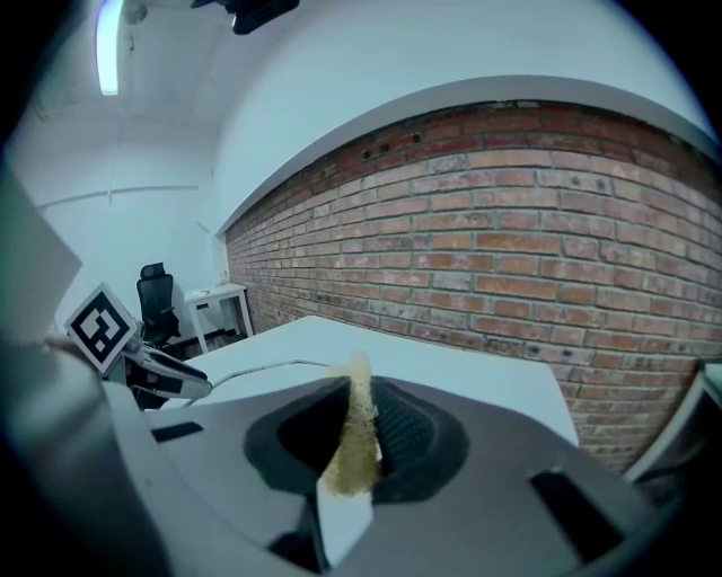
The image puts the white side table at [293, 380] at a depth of 31 cm.
